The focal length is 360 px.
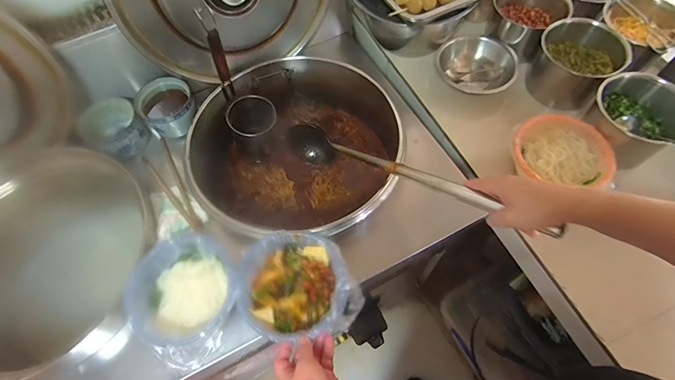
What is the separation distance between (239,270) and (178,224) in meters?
0.18

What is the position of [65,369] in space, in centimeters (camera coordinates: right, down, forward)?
(-53.2, 35.0, 70.8)

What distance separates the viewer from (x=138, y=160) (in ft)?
2.71

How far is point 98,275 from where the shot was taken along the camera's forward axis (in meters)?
0.95

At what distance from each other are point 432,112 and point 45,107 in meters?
0.85

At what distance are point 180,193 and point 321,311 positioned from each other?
395mm

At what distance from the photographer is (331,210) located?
0.88 metres

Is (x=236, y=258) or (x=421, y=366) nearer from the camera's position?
(x=236, y=258)

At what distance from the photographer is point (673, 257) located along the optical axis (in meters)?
0.40

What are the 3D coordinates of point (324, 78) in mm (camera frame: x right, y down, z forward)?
(-32, -282, 919)

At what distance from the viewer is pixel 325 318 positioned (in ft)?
1.92

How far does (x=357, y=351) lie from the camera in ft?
4.39

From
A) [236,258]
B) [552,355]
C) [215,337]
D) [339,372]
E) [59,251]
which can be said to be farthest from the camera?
[339,372]

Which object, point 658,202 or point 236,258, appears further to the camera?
point 236,258

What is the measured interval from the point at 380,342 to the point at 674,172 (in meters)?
0.89

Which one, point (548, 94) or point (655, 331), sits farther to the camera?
point (548, 94)

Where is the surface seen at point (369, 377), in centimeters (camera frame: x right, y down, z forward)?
(11.7, 68.8, 132.6)

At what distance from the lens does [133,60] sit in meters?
0.84

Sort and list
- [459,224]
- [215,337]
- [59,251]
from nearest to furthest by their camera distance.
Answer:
[215,337] → [459,224] → [59,251]

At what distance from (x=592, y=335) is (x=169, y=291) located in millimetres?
775

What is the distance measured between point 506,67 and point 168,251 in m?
0.87

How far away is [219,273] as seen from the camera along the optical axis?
0.69m

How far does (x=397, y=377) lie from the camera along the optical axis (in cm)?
133.5
